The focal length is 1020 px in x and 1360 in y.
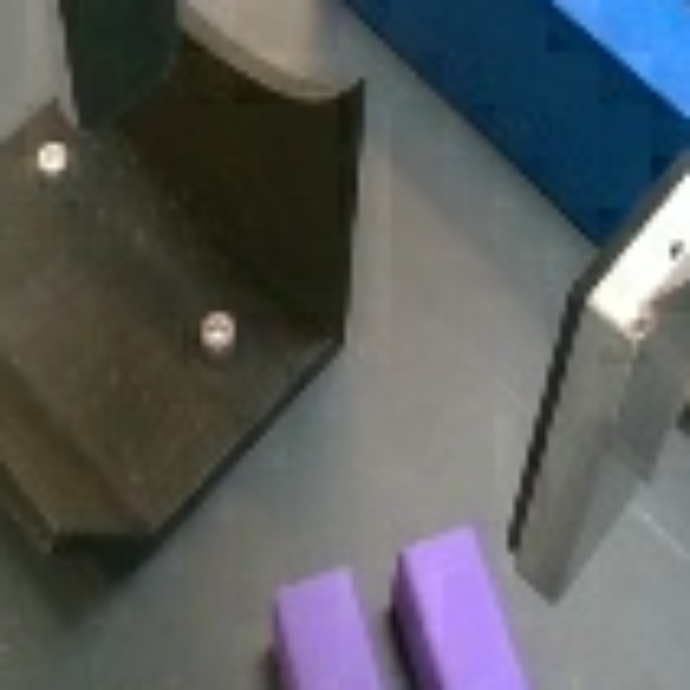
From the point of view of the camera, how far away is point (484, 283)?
322 mm

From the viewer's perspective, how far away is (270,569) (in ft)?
0.88

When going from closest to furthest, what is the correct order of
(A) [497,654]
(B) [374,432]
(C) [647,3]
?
1. (A) [497,654]
2. (B) [374,432]
3. (C) [647,3]

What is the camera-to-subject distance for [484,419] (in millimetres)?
296

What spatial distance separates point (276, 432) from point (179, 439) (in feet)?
0.09

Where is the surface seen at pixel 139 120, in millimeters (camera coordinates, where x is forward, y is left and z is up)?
(319, 64, 52)

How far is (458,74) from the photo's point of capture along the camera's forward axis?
13.87 inches

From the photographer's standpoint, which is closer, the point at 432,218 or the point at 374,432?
the point at 374,432

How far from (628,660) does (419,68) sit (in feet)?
0.57

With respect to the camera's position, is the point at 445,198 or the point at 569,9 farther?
the point at 445,198

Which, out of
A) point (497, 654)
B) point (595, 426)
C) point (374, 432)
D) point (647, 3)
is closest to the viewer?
point (595, 426)

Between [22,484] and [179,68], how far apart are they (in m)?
0.11

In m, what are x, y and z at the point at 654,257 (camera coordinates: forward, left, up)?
(0.117, -0.034, 0.007)

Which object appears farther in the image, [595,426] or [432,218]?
[432,218]

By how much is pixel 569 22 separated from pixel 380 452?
0.11m

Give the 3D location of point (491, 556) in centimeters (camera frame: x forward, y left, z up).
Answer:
(27.4, -3.9, -4.3)

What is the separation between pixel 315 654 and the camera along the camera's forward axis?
23.4cm

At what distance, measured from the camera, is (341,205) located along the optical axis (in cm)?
26.9

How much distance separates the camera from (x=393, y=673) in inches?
10.04

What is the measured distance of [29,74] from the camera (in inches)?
13.98

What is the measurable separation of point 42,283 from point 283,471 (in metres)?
0.09

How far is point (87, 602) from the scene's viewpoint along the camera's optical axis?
25.9 centimetres

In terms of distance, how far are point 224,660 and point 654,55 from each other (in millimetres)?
175
